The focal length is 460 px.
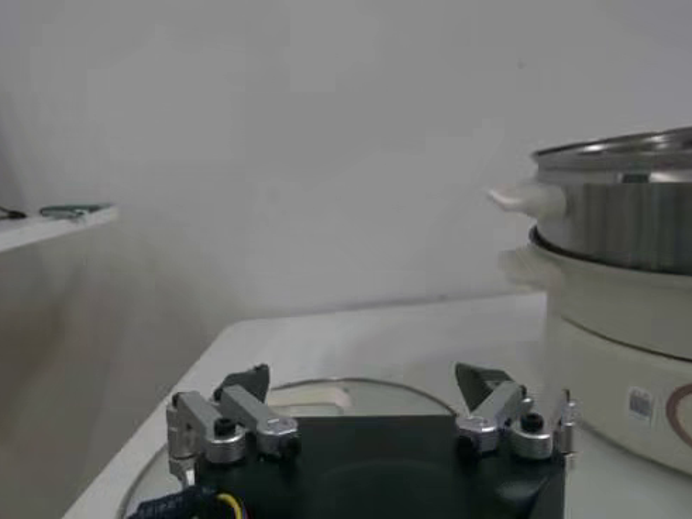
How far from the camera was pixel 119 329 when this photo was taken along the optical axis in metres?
0.792

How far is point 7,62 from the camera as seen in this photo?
0.704 m

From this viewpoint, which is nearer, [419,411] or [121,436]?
[419,411]

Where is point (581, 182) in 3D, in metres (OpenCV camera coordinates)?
(0.163, -0.053, 0.322)

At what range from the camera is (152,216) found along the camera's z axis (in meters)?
0.738

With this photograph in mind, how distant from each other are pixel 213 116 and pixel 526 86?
0.450m

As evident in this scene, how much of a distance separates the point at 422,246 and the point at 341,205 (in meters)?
0.137

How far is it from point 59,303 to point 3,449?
34.7 centimetres

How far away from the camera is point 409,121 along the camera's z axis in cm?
66.6

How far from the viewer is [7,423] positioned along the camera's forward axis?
86.3 cm

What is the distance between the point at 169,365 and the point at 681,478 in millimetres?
725

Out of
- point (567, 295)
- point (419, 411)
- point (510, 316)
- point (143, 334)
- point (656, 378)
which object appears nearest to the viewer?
point (656, 378)

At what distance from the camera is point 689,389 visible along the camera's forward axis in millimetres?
286

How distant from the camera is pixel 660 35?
60.7 cm

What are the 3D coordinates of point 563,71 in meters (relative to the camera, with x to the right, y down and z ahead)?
(0.294, -0.254, 0.629)

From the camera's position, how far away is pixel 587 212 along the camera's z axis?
323 mm

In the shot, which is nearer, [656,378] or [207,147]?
[656,378]

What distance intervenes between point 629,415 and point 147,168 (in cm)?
69.4

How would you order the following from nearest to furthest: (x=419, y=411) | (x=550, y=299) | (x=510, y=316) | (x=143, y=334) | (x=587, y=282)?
1. (x=587, y=282)
2. (x=550, y=299)
3. (x=419, y=411)
4. (x=510, y=316)
5. (x=143, y=334)

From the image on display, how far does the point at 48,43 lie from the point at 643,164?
79.9cm

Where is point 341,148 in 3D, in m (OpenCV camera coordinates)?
(-0.007, -0.163, 0.684)

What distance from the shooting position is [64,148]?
72.6 centimetres

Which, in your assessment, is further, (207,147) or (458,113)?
(207,147)
